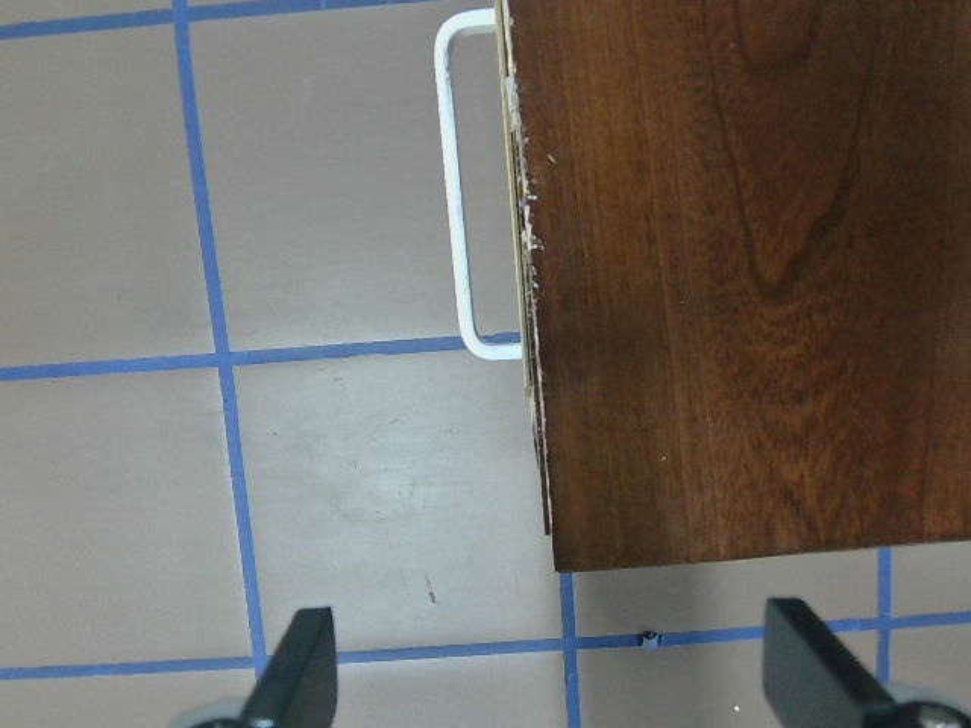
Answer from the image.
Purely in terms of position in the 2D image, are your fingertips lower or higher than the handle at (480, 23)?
lower
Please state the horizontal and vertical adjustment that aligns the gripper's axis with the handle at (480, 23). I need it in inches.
0.7in to the left, then 7.8in up
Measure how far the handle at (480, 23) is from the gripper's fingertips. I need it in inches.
approx. 11.0in
